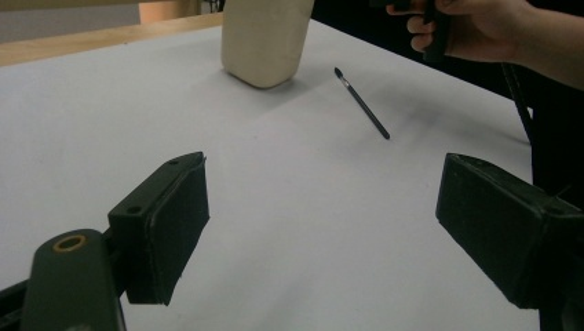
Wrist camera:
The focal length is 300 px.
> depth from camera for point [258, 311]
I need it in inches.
about 6.7 inches
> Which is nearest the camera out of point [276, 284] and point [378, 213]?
point [276, 284]
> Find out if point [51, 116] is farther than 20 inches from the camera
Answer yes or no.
no
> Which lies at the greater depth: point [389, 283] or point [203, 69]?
point [203, 69]
